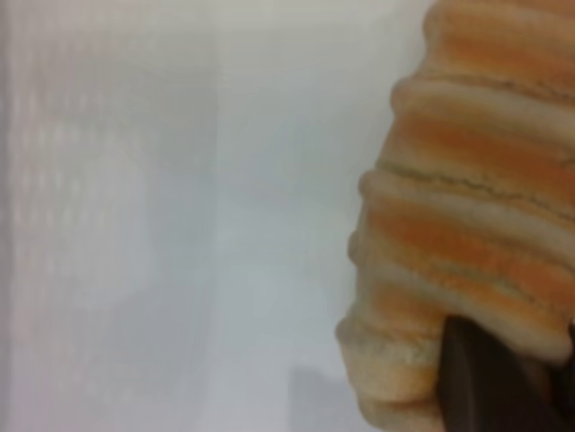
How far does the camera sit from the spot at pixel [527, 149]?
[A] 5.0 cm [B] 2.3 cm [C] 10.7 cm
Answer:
[C]
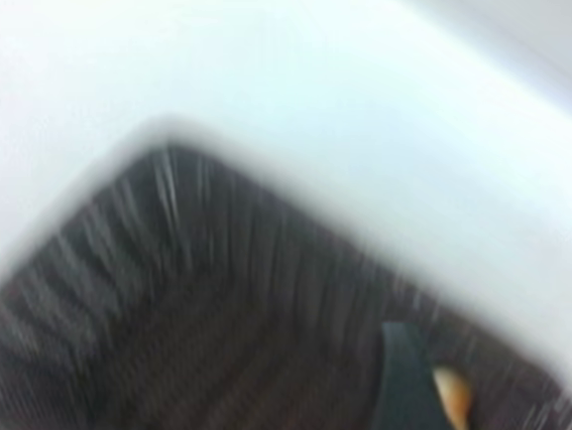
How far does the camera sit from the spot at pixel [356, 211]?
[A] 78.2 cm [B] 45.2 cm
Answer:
[B]
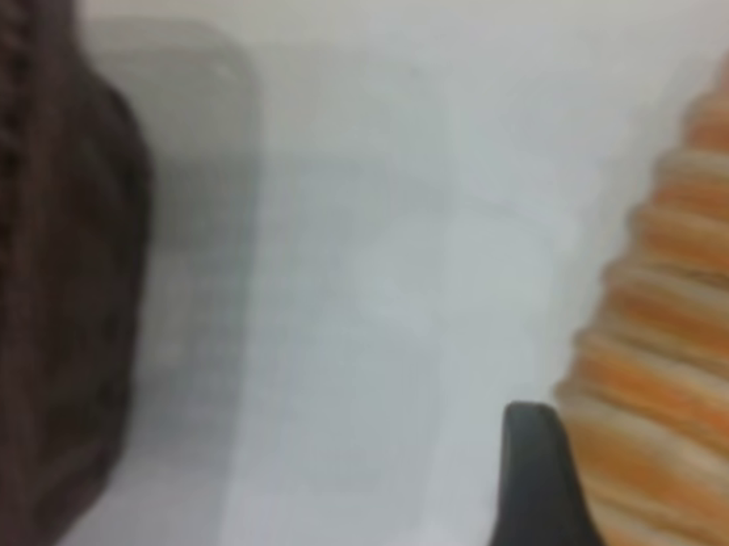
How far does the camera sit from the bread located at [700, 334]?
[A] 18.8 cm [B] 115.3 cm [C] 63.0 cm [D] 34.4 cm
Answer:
[A]
